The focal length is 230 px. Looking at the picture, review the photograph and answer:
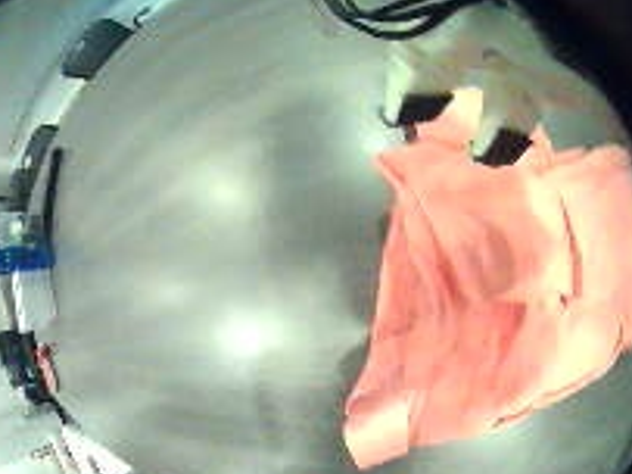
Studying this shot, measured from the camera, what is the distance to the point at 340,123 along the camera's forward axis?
236 millimetres

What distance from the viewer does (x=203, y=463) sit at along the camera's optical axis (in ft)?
0.65

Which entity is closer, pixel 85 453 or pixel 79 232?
pixel 79 232

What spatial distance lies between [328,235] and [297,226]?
31 millimetres

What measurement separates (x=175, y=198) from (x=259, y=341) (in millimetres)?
214

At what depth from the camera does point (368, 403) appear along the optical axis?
10.2 centimetres

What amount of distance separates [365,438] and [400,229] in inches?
5.99

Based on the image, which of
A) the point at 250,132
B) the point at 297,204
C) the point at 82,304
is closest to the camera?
the point at 297,204

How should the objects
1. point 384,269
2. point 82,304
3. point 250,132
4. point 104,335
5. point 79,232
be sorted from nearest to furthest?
point 384,269, point 250,132, point 104,335, point 82,304, point 79,232

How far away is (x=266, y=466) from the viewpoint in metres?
0.18

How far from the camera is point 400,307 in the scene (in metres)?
0.18

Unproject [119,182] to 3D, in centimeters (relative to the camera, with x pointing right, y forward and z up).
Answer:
(-32.2, 33.3, 12.6)

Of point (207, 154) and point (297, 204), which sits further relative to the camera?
point (207, 154)

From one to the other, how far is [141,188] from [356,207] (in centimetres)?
31.0

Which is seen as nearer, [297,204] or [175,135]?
[297,204]

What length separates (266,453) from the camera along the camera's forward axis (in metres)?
0.18

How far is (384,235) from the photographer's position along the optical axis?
206 millimetres

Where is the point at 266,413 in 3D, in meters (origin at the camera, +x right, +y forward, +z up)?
(-0.049, 0.197, -0.187)

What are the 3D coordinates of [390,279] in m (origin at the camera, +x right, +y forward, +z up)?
(0.060, 0.187, -0.031)

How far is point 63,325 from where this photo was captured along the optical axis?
0.37 metres

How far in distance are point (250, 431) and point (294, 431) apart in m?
0.06

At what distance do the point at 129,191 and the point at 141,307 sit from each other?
0.633 ft

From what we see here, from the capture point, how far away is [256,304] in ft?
0.73
